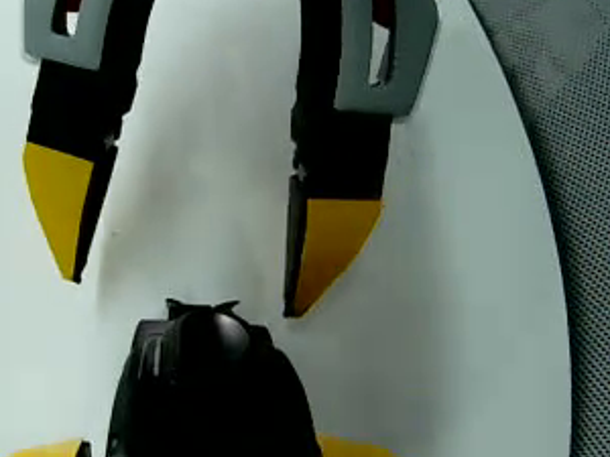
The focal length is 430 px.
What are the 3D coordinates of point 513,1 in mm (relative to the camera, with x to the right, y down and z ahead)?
(165, -168, 265)

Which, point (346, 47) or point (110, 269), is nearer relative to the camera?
point (346, 47)

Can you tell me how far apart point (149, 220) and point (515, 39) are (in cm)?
27.9

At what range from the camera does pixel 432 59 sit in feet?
0.77

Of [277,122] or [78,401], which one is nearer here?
[78,401]

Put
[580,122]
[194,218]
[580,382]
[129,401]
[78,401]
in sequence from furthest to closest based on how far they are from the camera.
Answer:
[580,122] > [580,382] > [194,218] > [78,401] > [129,401]

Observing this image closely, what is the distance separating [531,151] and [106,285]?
0.790 ft

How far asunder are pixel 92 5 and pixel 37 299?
0.12m

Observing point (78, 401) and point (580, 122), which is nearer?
point (78, 401)

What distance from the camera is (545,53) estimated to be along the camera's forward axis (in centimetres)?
25.4

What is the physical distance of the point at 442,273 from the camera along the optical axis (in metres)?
0.19

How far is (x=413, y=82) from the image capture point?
0.10 metres

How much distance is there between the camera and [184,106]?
18.6 cm

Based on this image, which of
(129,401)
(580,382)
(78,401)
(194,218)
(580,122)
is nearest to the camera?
(129,401)

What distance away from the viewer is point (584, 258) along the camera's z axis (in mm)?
214

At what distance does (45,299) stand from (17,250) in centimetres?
2.5

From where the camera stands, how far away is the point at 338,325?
169mm

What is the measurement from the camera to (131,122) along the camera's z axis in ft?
0.58

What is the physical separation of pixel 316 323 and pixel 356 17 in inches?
4.56

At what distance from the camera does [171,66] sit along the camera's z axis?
193 millimetres

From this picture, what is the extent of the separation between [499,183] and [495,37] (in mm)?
139

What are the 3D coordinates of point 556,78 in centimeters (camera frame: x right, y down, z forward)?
(17.9, -10.1, 24.9)

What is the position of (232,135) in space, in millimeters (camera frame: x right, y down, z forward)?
(-31, -42, 186)
